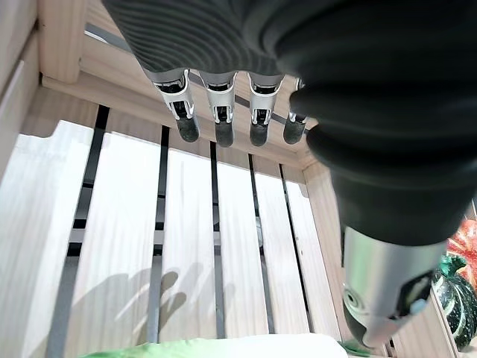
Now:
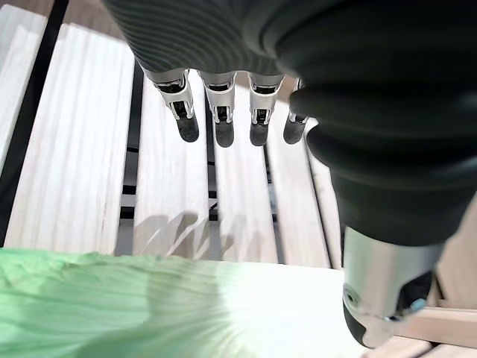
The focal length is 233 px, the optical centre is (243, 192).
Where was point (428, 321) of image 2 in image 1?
out of view
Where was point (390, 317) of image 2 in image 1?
on the gripper
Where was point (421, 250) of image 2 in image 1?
on the gripper
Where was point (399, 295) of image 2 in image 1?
on the gripper
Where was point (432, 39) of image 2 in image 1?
on the gripper
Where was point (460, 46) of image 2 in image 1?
on the gripper
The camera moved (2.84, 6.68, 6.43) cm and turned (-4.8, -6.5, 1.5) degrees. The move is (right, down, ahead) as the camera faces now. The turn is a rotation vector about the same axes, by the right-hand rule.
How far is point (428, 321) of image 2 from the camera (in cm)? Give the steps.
Match in image 1: out of view, so can't triangulate
Depth ≈ 23.5 cm
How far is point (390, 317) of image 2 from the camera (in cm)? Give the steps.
Match in image 1: it moves with the camera, so can't triangulate
Depth ≈ 8.1 cm
